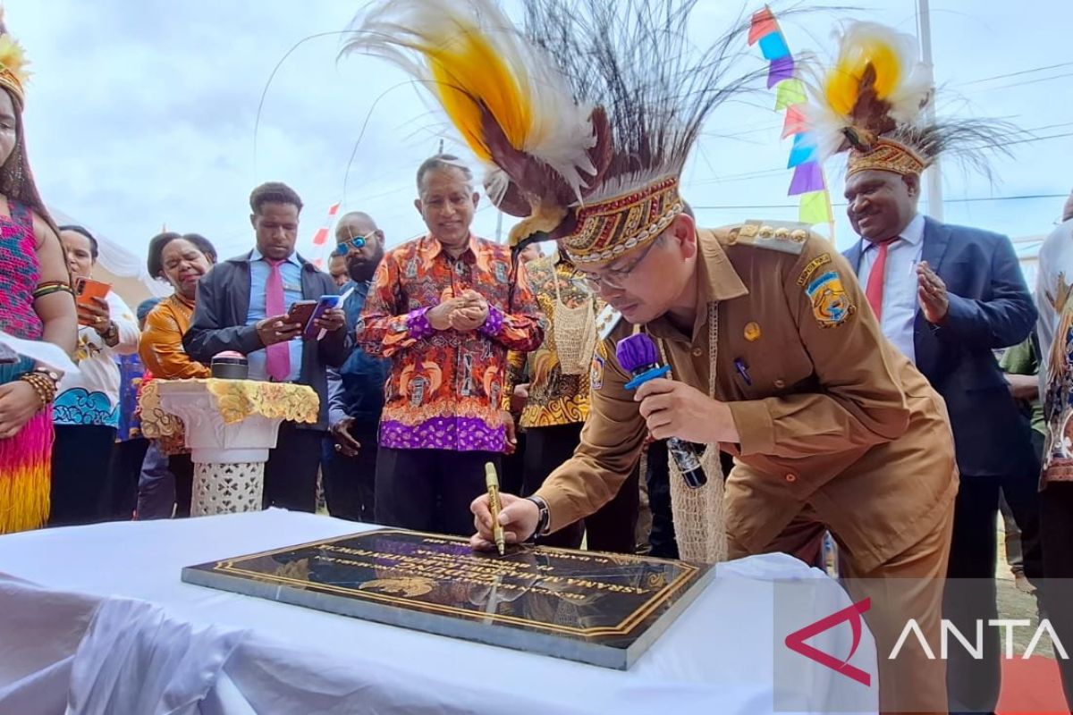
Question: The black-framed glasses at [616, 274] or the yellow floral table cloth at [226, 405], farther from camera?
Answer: The yellow floral table cloth

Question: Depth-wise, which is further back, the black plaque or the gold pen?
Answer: The gold pen

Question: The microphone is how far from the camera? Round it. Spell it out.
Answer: One hundred thirty-five centimetres

